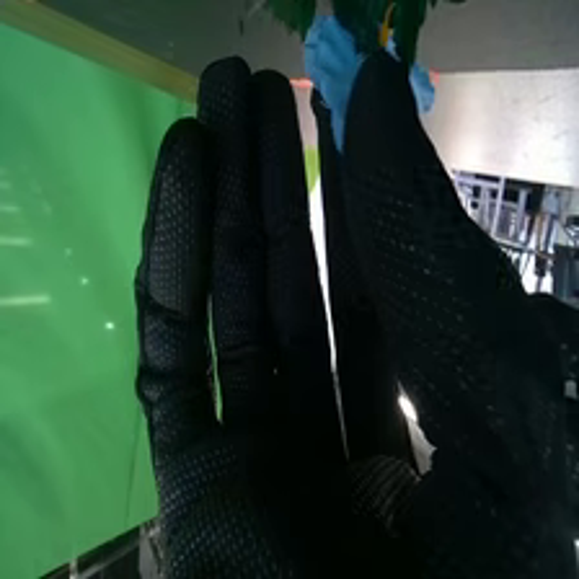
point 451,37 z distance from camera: 11.7 cm
